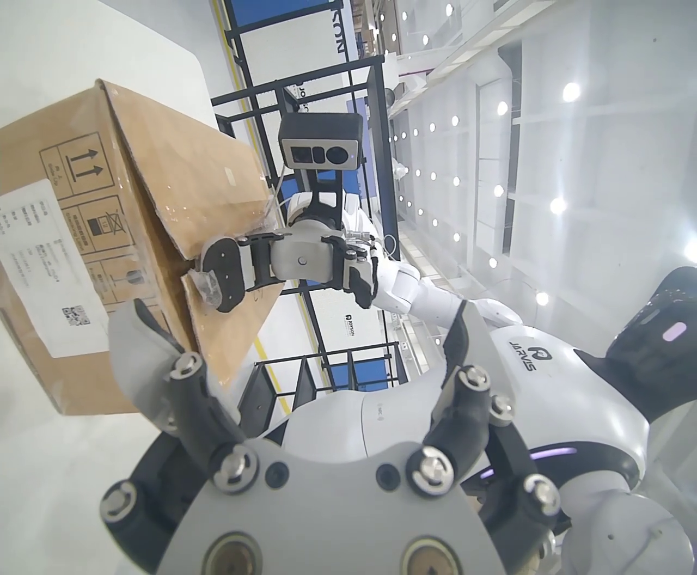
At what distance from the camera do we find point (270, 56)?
2.491 meters

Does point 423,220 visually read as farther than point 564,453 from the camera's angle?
Yes

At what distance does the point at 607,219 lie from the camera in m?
3.144

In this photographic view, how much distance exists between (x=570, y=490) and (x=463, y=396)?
17.88 inches

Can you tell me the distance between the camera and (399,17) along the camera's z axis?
16.561 feet

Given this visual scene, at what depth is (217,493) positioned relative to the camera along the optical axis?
0.174 ft

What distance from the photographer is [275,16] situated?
2310 mm

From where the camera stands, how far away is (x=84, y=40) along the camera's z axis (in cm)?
28.7

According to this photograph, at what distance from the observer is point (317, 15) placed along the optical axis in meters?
2.313

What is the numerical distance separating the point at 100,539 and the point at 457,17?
7076 millimetres

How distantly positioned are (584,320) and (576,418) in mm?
4813

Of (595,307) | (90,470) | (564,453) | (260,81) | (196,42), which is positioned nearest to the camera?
(90,470)

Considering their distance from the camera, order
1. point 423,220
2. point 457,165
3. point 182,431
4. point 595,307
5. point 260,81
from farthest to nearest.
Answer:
point 423,220
point 457,165
point 595,307
point 260,81
point 182,431

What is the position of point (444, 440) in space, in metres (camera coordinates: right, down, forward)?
(0.027, 0.036, 0.062)

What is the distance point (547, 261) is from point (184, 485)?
5.411 m

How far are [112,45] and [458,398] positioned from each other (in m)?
0.592

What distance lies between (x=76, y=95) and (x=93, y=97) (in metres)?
0.012

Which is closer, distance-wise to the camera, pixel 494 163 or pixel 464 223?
pixel 494 163

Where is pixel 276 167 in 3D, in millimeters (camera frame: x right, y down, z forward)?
(-659, -1447, 2996)

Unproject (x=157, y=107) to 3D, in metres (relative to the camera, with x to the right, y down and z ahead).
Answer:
(-0.131, -0.138, 0.184)

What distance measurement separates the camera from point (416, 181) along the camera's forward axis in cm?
689.4

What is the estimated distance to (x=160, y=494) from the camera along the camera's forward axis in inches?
2.49

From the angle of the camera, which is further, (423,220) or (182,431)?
(423,220)
